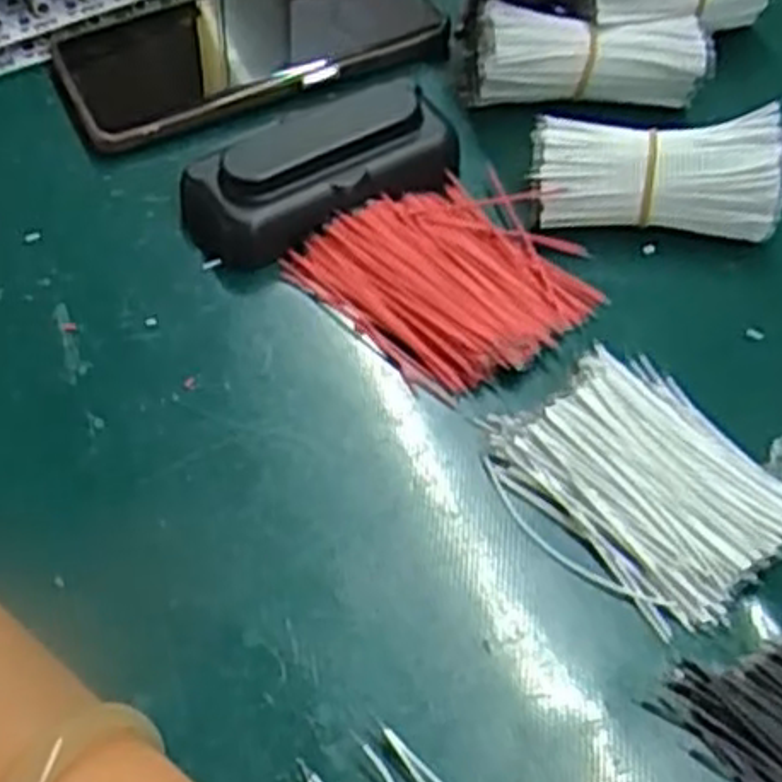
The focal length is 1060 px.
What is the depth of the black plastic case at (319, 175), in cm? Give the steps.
Opposite edges: (184, 234), (444, 116)
Physical size ≈ 11.1 cm
Size in pixels = √((444 − 184)² + (234 − 116)²) = 286 px
Depth = focal length × physical size ÷ size in pixels = 1060 × 11.1 ÷ 286 = 41.1 cm
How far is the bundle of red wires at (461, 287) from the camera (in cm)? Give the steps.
Opposite edges: (343, 214), (525, 368)
Physical size ≈ 8.8 cm
Size in pixels = √((525 − 343)² + (368 − 214)²) = 238 px
Depth = focal length × physical size ÷ size in pixels = 1060 × 8.8 ÷ 238 = 39.2 cm
